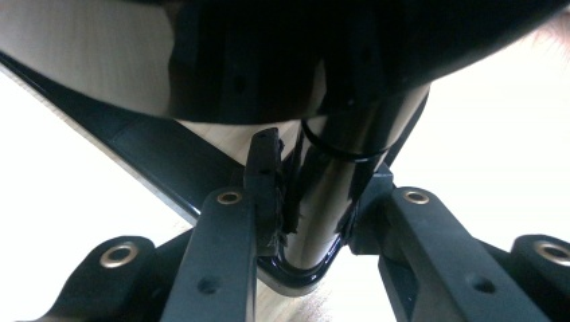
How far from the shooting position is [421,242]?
0.061 meters

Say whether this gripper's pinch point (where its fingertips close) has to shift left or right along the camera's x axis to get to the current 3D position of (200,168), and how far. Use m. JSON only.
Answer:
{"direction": "left", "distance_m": 0.047}

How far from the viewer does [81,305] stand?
0.051 meters

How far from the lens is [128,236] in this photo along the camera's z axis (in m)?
0.068

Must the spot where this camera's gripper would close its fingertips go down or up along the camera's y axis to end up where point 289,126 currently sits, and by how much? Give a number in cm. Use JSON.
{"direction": "up", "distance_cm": 1.9}

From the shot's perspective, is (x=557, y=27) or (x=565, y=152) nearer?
(x=565, y=152)

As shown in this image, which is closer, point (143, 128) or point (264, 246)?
point (264, 246)

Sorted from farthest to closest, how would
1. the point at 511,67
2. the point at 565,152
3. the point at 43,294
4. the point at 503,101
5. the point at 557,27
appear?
the point at 557,27 > the point at 511,67 > the point at 503,101 > the point at 565,152 > the point at 43,294

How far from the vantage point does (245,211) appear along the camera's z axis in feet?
0.238

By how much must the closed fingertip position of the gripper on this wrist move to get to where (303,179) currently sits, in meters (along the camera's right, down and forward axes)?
(-0.005, 0.002, -0.039)

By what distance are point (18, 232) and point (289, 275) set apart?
10.5 centimetres

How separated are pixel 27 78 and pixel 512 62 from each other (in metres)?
0.302

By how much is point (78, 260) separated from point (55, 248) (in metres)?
0.011

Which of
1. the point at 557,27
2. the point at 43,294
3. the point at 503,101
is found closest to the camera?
the point at 43,294

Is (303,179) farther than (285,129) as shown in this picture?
No

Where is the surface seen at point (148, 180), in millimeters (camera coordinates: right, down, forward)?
(-60, 8, 128)

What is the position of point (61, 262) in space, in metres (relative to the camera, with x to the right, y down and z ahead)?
(-0.082, 0.037, 0.106)

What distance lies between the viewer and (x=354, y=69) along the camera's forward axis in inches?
1.57

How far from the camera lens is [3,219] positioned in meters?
0.113

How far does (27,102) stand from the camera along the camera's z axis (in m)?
0.148

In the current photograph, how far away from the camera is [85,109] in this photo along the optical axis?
0.473ft

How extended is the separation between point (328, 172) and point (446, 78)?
164 millimetres

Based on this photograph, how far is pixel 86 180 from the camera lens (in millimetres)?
126

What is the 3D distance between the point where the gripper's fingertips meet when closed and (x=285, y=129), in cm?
4.1

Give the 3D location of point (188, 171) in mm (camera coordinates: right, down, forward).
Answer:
(-43, 4, 131)

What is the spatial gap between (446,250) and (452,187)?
0.093 meters

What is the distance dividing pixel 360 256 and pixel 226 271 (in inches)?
2.97
